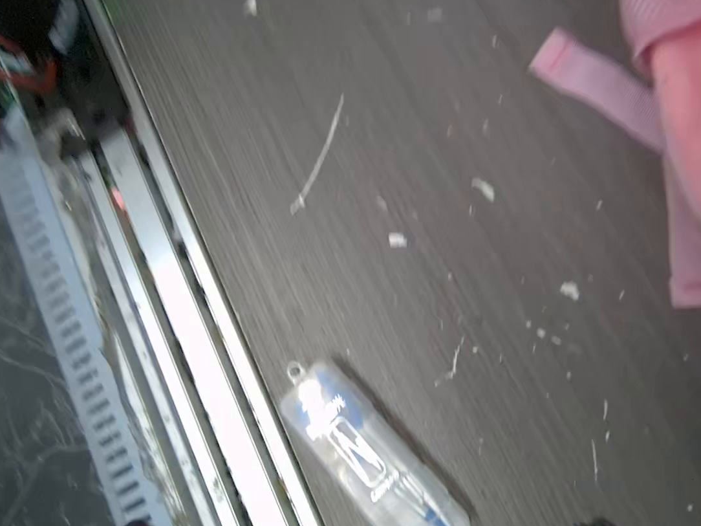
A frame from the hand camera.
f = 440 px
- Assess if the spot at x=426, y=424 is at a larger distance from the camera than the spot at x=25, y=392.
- nope
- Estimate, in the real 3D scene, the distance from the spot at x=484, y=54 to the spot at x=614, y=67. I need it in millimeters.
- Close to 76 millimeters.
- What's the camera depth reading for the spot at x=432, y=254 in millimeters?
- Its depth is about 265 millimeters.
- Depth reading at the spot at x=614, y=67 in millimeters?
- About 251 millimeters.
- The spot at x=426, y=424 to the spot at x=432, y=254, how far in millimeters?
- Straight line: 96 millimeters.
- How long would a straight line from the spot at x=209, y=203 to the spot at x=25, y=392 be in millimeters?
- My estimate is 183 millimeters.
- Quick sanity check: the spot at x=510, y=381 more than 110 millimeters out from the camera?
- yep
